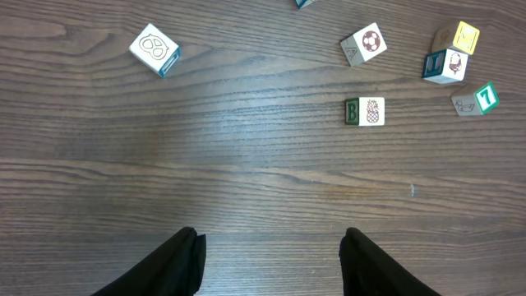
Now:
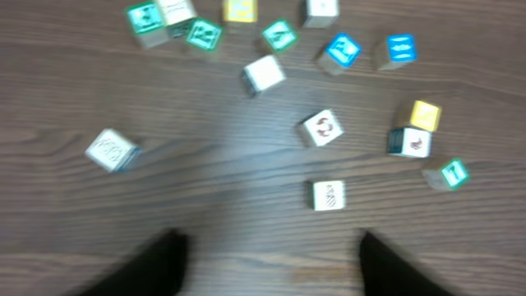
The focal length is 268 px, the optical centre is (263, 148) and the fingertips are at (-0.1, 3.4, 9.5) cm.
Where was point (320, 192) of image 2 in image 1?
[365, 107]
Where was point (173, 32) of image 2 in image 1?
out of view
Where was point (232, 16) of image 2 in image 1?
out of view
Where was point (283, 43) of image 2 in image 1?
out of view
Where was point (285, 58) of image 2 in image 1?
out of view
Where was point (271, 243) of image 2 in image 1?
[310, 161]
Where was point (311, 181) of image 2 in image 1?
[353, 98]
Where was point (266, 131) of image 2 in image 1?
[309, 46]
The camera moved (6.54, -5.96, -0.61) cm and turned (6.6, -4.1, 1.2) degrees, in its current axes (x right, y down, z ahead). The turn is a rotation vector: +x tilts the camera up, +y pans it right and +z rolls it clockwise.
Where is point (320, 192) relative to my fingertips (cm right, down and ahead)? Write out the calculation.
Same point in image 1: (365, 107)
Lens distortion: small
Corrected for the turn = (365, 107) rotated by (-6.6, 4.1, -1.2) degrees = (386, 135)
Parallax in x = 386 - 320 = 66 px
Pixels from centre = 386 - 263 = 123 px
Depth = (focal length * move right - pixels from centre * move ahead) / parallax = (268 * 6.54 - 123 * (-0.61)) / 66 = (1752.72 - (-75.03)) / 66 = 1827.75 / 66 = 27.7 cm
Right of the camera = (x - centre x) * depth / focal length = (320 - 263) * 27.7 / 268 = 5.9 cm
Down from the camera = (y - centre y) * depth / focal length = (192 - 148) * 27.7 / 268 = 4.5 cm
From the fingertips = (right, down, depth) - fingertips = (5.9, 4.5, 27.7) - (-0.1, 3.4, 9.5) = (6.0, 1.1, 18.2) cm
If I closed now, would that point be between the fingertips? no
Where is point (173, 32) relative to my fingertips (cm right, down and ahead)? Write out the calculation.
Same point in image 1: out of view, so can't triangulate
Depth by eye ~ 27.7 cm
Right of the camera ~ -9.5 cm
Down from the camera ~ -12.1 cm
From the fingertips = (right, down, depth) - fingertips = (-9.5, -12.1, 27.7) - (-0.1, 3.4, 9.5) = (-9.4, -15.5, 18.2) cm
If I closed now, would that point be between the fingertips? no
